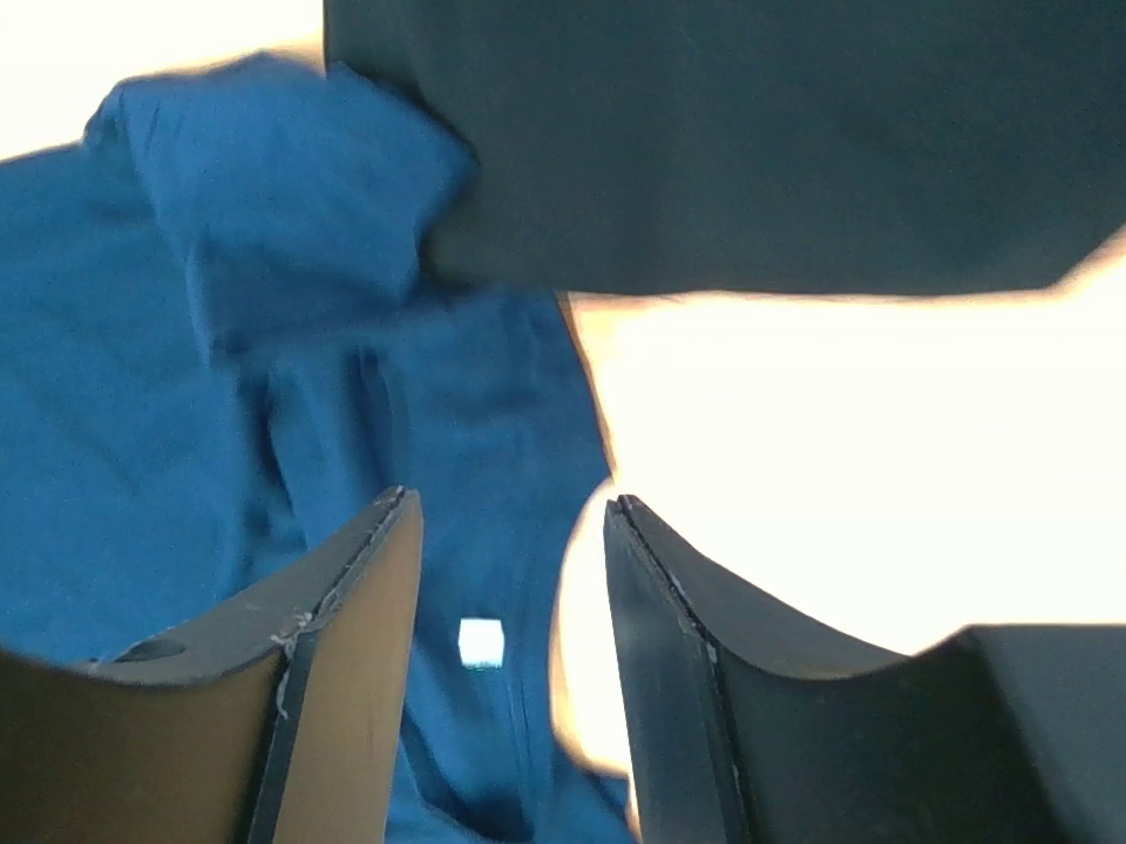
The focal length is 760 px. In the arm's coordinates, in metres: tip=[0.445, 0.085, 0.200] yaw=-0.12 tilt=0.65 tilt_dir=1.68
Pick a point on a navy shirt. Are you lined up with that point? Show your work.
Navy shirt: pixel (35, 405)
Going straight down, the gripper lands at: (585, 351)
Error right in the picture ≈ -0.271 m
Error up in the picture ≈ -0.031 m
Picture right, in the arm's axes = (cos(yaw), sin(yaw)) = (cos(-0.12), sin(-0.12)) = (0.993, -0.120)
Picture up, in the arm's axes = (-sin(yaw), cos(yaw)) = (0.120, 0.993)
Move = error right × picture right + error up × picture up = -0.271 × (0.993, -0.120) + (-0.031) × (0.120, 0.993) = (-0.273, 0.002) m
Goal = tip + move = (0.445, 0.085) + (-0.273, 0.002) = (0.172, 0.087) m
Length of the move = √((-0.273)² + 0.002²) = 0.273 m
Lined up (within 0.02 m)? 0.273 ≥ 0.02, so no
